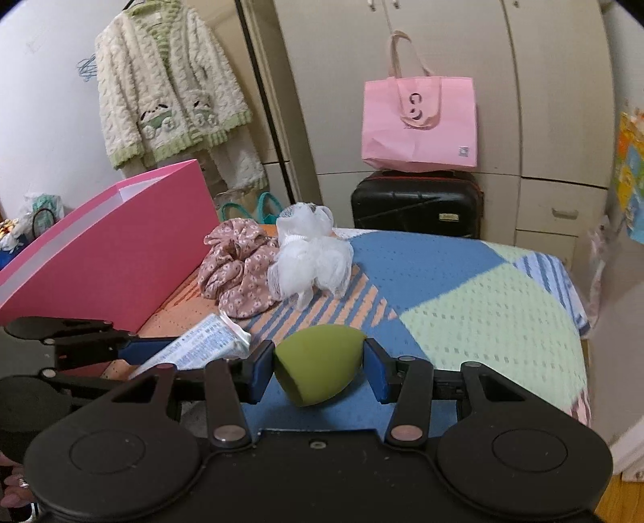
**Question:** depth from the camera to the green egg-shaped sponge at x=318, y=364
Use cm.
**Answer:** I'd say 13.5 centimetres.

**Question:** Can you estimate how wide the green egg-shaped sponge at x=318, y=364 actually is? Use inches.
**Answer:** I'd estimate 1.9 inches.

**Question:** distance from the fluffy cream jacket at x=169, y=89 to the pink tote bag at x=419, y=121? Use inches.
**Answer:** Roughly 31.8 inches in a straight line.

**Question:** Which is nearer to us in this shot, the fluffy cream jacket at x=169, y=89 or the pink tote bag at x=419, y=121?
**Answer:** The pink tote bag is closer.

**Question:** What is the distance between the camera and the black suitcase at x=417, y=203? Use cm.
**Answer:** The black suitcase at x=417, y=203 sits about 70.9 centimetres away.

